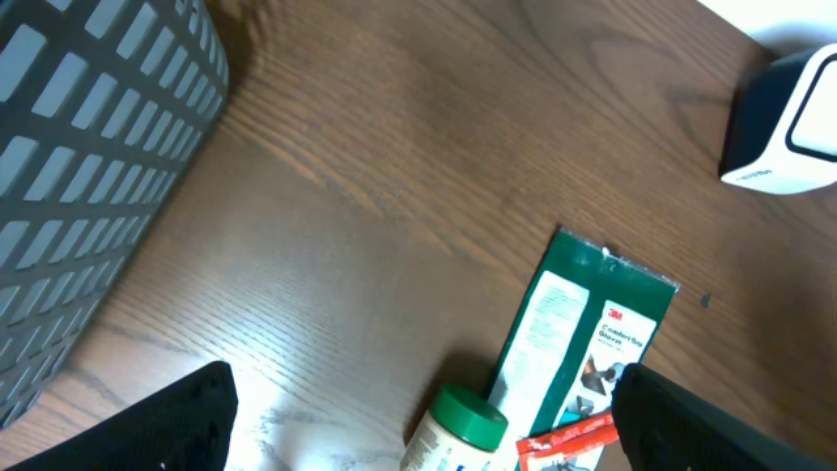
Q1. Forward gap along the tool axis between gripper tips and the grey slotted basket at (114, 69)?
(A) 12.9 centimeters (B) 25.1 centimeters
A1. A

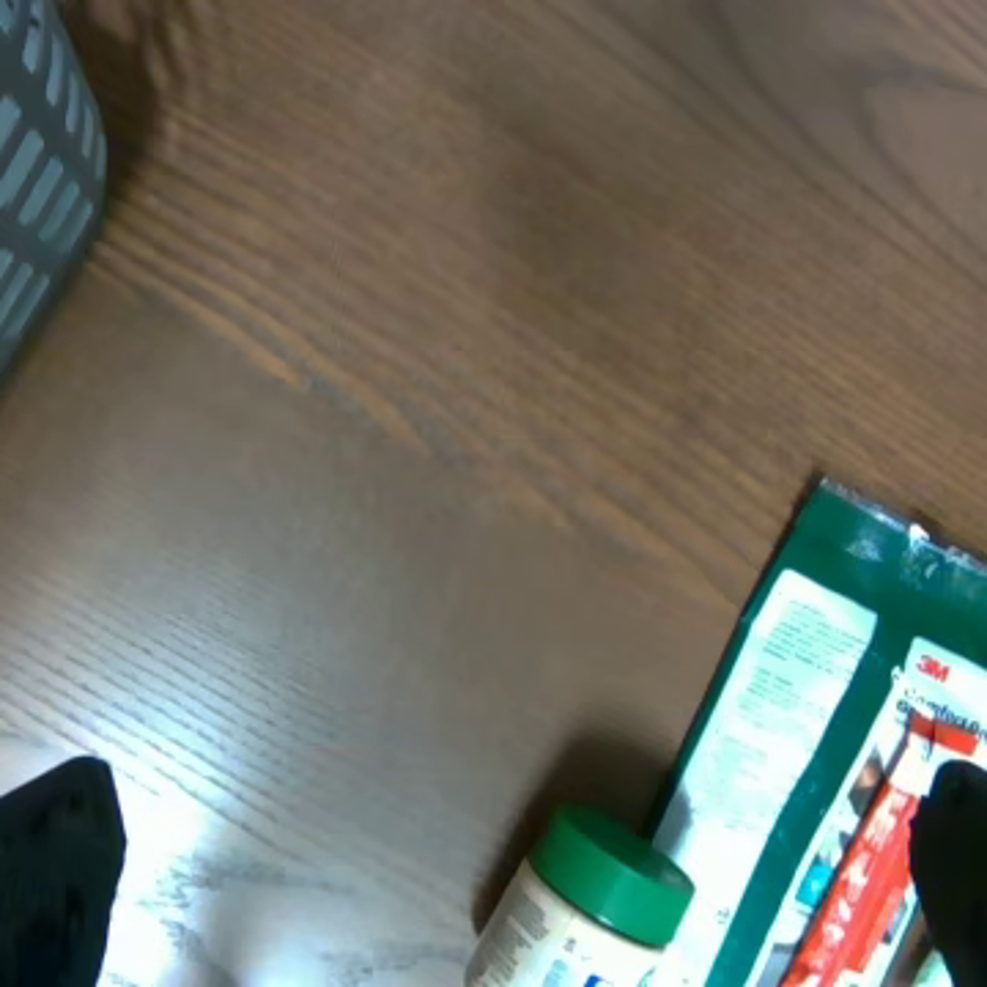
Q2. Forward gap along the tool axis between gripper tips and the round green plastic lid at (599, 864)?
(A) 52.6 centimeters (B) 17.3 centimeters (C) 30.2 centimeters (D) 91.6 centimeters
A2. B

